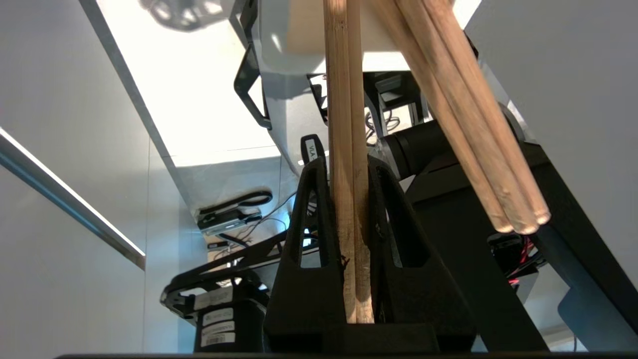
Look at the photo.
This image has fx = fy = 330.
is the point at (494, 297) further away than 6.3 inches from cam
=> yes
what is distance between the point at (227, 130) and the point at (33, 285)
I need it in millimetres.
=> roughly 834 millimetres
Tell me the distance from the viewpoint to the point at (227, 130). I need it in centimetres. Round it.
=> roughly 113 centimetres
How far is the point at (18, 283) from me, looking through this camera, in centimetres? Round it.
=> roughly 33 centimetres
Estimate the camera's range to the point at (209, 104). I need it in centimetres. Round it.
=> roughly 102 centimetres
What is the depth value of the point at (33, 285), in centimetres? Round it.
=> roughly 35 centimetres
